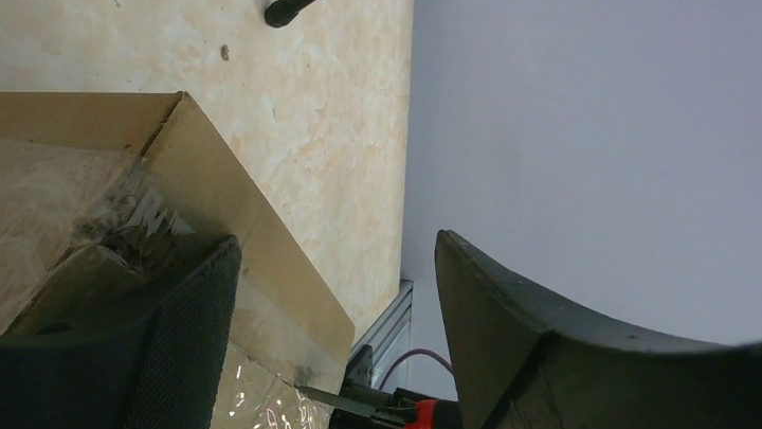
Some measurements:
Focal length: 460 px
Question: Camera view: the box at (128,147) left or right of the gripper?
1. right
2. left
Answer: 2

